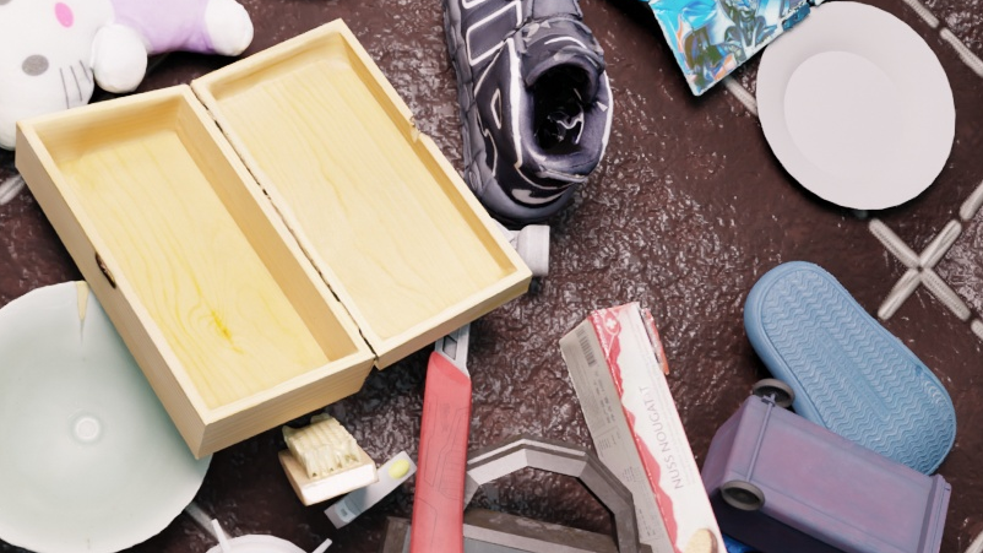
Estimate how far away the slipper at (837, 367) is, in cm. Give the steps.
Opposite edges: (752, 286), (940, 465)
Physical span parallel to the image plane ≈ 19.7 cm
Span in the image = √((940 - 752)² + (465 - 286)²) = 260 px
Focal length ≈ 1120 px
Distance = focal length × physical span / span in the image = 1120 × 19.7 / 260 = 84.9 cm
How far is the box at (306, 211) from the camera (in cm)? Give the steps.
Opposite edges: (166, 87), (352, 394)
Physical span parallel to the image plane ≈ 23.7 cm
Span in the image = √((352 - 166)² + (394 - 87)²) = 359 px
Distance = focal length × physical span / span in the image = 1120 × 23.7 / 359 = 73.9 cm
